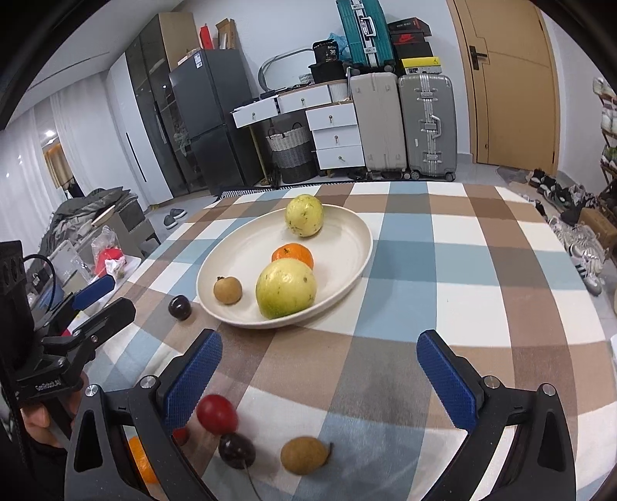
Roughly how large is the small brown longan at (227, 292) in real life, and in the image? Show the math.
True size ≈ 3.2 cm
Endpoints: (227, 276), (227, 305)
Size in pixels = 305 − 276 = 29 px
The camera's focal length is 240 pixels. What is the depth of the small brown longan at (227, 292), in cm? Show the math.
Depth = focal length × true size ÷ size in pixels = 240 × 3.2 ÷ 29 = 26.5 cm
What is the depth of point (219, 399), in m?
0.146
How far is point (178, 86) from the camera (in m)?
1.607
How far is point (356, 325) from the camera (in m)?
0.205
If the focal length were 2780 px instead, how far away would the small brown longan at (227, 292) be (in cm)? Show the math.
Depth = focal length × true size ÷ size in pixels = 2780 × 3.2 ÷ 29 = 306.8 cm
